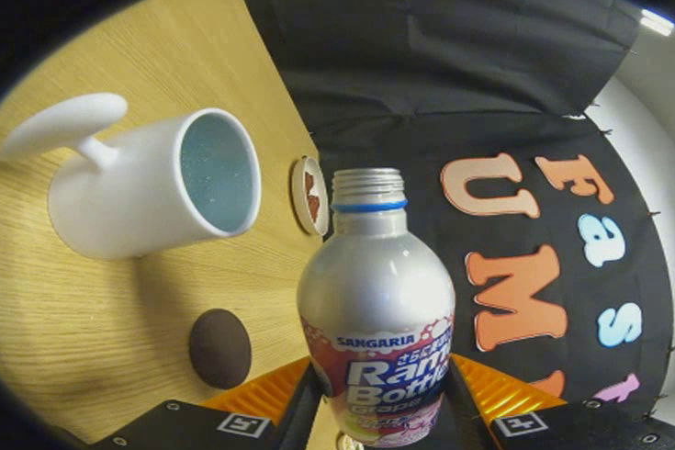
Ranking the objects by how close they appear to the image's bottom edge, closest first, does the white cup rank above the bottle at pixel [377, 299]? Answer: no
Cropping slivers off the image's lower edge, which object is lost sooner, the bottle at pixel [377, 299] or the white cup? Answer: the bottle
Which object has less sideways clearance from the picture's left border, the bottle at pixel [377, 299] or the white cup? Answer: the white cup
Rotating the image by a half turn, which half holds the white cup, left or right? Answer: right
